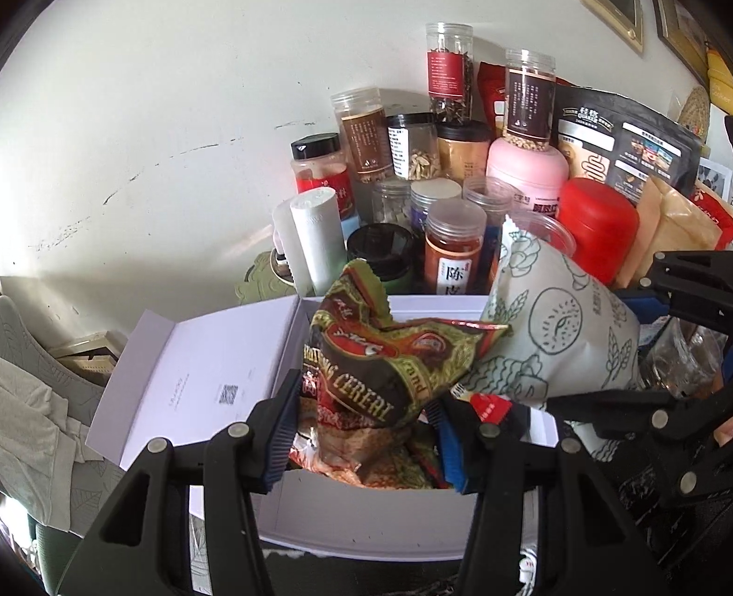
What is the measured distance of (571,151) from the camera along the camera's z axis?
27.5cm

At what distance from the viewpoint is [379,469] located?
0.078 m

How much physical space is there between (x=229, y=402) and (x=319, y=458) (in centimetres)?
17.1

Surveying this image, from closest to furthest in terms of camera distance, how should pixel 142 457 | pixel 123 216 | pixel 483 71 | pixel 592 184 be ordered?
pixel 142 457 < pixel 592 184 < pixel 483 71 < pixel 123 216

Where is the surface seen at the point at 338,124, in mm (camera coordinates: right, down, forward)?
(-34, -213, 305)

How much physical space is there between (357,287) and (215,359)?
21.6cm

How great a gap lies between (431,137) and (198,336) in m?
0.369

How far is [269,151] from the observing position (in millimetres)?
337

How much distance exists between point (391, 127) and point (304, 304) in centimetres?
22.8

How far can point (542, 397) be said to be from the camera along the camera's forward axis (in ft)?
0.269

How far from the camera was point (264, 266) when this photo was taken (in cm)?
42.3

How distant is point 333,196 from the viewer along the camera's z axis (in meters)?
0.280

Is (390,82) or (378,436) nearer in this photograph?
(378,436)

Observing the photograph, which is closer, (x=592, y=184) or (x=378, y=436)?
(x=378, y=436)

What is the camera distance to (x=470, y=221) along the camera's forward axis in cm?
25.4

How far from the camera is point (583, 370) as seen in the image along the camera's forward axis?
0.074 meters

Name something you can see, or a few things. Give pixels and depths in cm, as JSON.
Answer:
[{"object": "pink tub", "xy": [527, 170], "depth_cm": 26.3}, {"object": "box lid", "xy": [200, 369], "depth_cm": 25.9}, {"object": "red container", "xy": [597, 224], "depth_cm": 21.3}, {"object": "open white box", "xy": [369, 514], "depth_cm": 18.6}, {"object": "white roll", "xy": [317, 238], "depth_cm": 29.1}]

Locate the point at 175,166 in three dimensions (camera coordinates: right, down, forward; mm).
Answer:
(-273, -188, 313)
